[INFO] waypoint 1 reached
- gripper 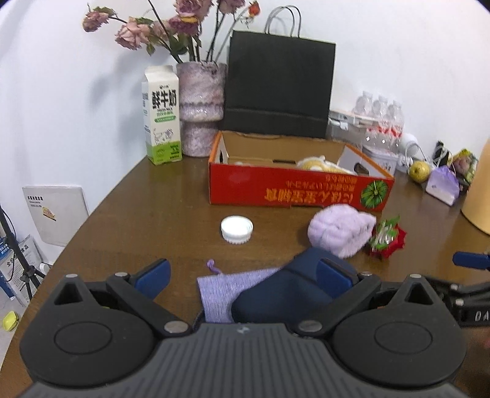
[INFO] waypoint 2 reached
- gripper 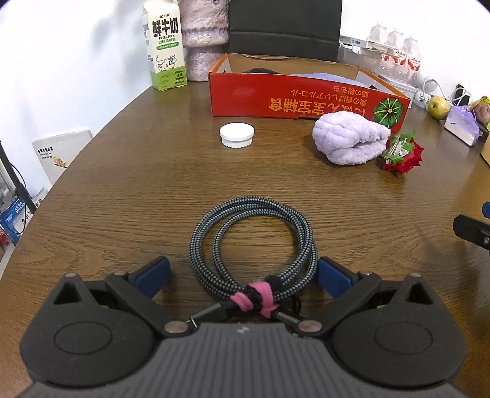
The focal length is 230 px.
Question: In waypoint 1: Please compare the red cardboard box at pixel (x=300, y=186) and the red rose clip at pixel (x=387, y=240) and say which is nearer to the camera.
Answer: the red rose clip

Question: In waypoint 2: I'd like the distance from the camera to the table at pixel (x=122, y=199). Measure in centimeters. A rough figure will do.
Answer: 20 cm

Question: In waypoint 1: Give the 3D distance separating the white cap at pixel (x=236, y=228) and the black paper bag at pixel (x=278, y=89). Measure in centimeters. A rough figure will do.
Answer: 37 cm

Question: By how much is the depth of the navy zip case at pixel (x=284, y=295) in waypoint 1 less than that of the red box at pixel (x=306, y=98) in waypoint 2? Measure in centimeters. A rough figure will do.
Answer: 13 cm

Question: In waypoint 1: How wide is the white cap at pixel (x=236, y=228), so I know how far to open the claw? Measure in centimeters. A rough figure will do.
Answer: 4 cm

